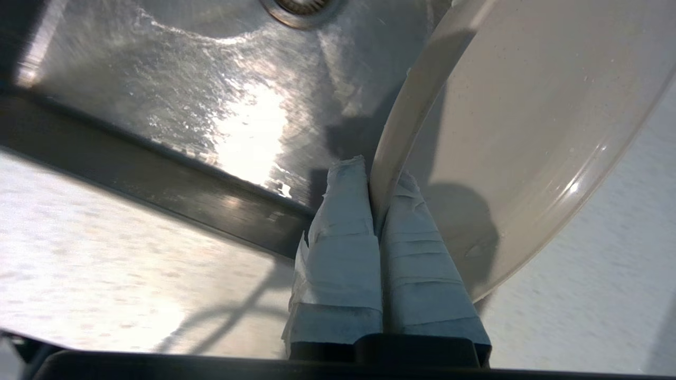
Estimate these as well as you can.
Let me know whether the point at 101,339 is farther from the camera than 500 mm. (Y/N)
N
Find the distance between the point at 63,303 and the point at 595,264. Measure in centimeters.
approximately 39.8 cm
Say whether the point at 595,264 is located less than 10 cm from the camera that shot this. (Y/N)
N
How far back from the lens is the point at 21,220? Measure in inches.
approximately 8.7 in
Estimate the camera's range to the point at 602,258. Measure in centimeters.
approximately 27.5 cm
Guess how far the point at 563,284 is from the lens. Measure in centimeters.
approximately 27.3 cm
